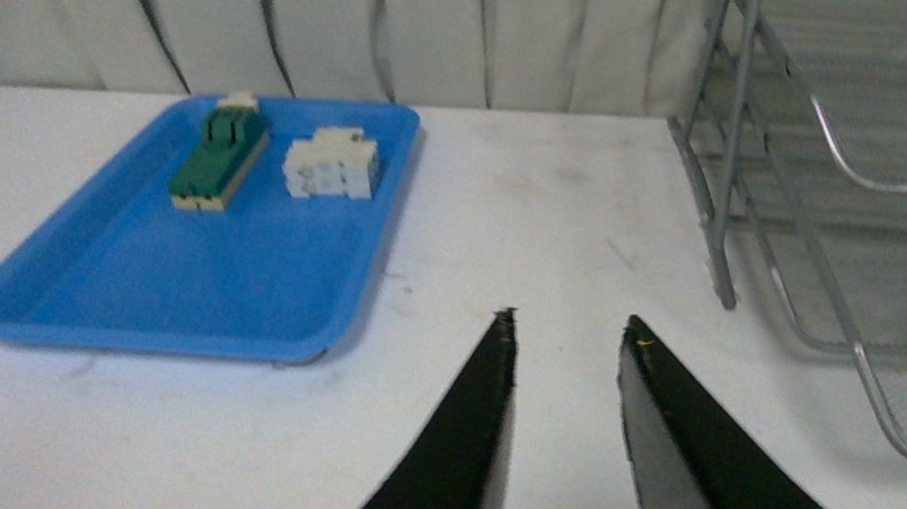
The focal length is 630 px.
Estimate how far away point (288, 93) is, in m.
0.71
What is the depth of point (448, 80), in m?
0.69
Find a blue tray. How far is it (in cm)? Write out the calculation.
Location: (142, 258)
Endpoints: (56, 213), (385, 236)
Size in the image = sqrt((385 - 56)^2 + (236 - 213)^2) = 330 px
Actual size: about 27.2 cm
Depth = focal length * actual size / size in the image = 630 * 27.2 / 330 = 51.9 cm
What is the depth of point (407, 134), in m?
0.63
